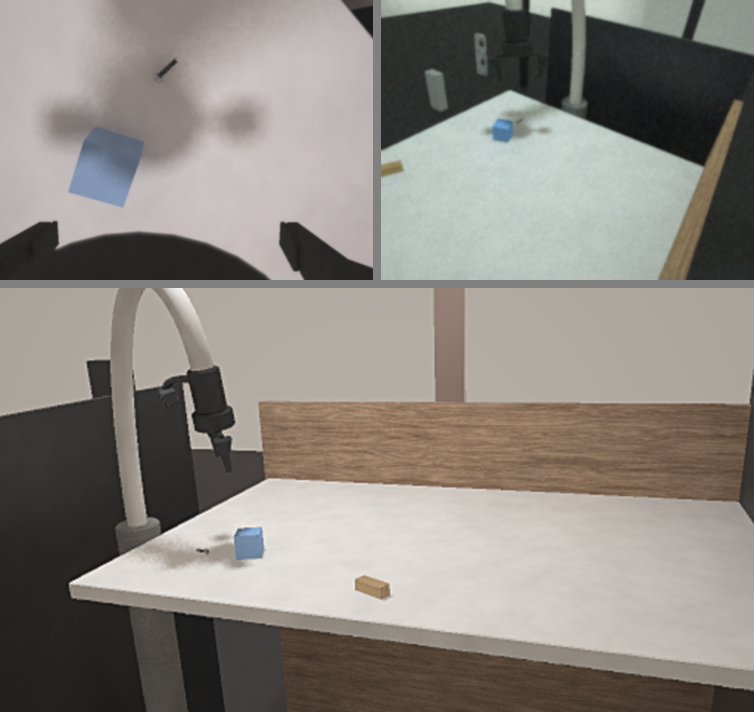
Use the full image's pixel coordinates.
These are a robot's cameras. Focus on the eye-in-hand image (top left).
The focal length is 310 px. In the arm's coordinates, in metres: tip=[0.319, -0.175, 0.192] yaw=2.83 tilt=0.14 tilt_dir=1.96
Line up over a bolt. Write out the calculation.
Bolt: at (162, 73)
Spot straight below the gripper: (166, 132)
Error right in the image ≈ -0.003 m
Error up in the image ≈ 0.056 m
Image right, in the arm's axes = (cos(yaw), sin(yaw)) = (cos(2.83), sin(2.83)) = (-0.952, 0.307)
Image up, in the arm's axes = (-sin(yaw), cos(yaw)) = (-0.307, -0.952)
Move = error right * image right + error up * image up = -0.003 * (-0.952, 0.307) + 0.056 * (-0.307, -0.952) = (-0.014, -0.054) m
Goal = tip + move = (0.319, -0.175) + (-0.014, -0.054) = (0.305, -0.229) m
Length of the move = sqrt((-0.014)^2 + (-0.054)^2) = 0.056 m
Lined up already (within 0.02 m)? 0.056 >= 0.02, so no
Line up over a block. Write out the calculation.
Block: at (106, 167)
Spot straight below the gripper: (166, 132)
Error right in the image ≈ -0.049 m
Error up in the image ≈ -0.017 m
Image right, in the arm's axes = (cos(yaw), sin(yaw)) = (cos(2.83), sin(2.83)) = (-0.952, 0.307)
Image up, in the arm's axes = (-sin(yaw), cos(yaw)) = (-0.307, -0.952)
Move = error right * image right + error up * image up = -0.049 * (-0.952, 0.307) + (-0.017) * (-0.307, -0.952) = (0.052, 0.001) m
Goal = tip + move = (0.319, -0.175) + (0.052, 0.001) = (0.371, -0.174) m
Length of the move = sqrt(0.052^2 + 0.001^2) = 0.052 m
Lined up already (within 0.02 m)? 0.052 >= 0.02, so no
